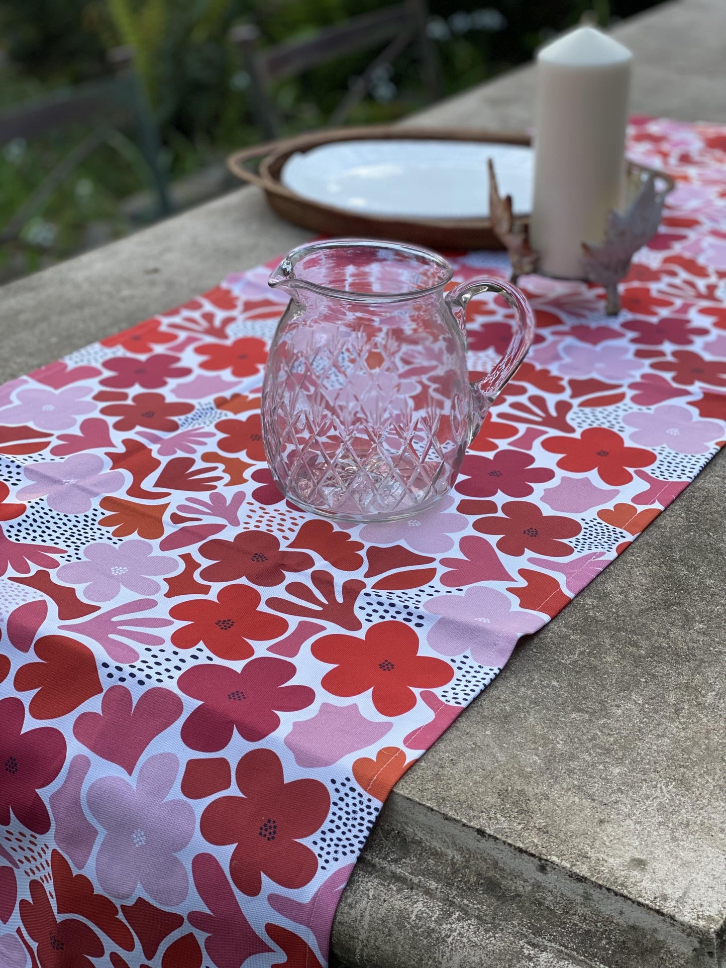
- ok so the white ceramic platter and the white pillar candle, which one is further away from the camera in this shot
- the white ceramic platter
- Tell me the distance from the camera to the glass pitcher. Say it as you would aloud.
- ninety-three centimetres
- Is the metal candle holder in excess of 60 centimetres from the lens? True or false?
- true
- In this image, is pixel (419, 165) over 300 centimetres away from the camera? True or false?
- false
